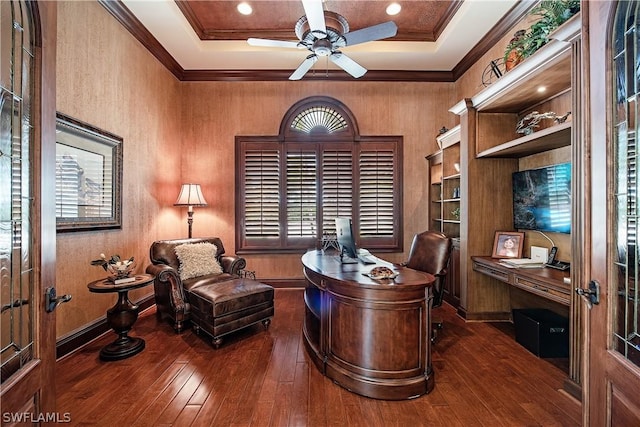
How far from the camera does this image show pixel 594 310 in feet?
4.38

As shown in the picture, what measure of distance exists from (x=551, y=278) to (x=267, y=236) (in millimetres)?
3728

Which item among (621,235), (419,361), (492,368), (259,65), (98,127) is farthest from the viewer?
(259,65)

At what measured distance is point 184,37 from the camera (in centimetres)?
391

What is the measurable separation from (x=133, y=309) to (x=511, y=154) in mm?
4275

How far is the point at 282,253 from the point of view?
16.0ft

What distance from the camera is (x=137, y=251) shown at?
3.72 meters

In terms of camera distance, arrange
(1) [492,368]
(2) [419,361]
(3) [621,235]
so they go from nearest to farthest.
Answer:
(3) [621,235]
(2) [419,361]
(1) [492,368]

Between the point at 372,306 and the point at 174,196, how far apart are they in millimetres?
3925

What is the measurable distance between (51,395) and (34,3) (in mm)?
1578

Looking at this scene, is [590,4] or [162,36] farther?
[162,36]

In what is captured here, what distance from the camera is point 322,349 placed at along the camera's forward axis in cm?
238

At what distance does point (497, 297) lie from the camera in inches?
138

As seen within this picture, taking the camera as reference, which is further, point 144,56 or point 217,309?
point 144,56

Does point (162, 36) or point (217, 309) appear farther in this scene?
point (162, 36)

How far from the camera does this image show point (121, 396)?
209 centimetres

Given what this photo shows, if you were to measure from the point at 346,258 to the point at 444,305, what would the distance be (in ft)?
6.80

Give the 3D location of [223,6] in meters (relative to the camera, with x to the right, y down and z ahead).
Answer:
(-1.22, -2.62, 3.66)

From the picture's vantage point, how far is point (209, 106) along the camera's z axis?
4.86 meters

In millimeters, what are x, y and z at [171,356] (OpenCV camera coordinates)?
(-1371, 1320, 2672)

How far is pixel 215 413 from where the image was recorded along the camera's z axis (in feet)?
6.31

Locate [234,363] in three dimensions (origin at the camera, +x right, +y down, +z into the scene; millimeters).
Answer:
(-750, 1316, 2539)

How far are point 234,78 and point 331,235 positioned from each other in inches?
121
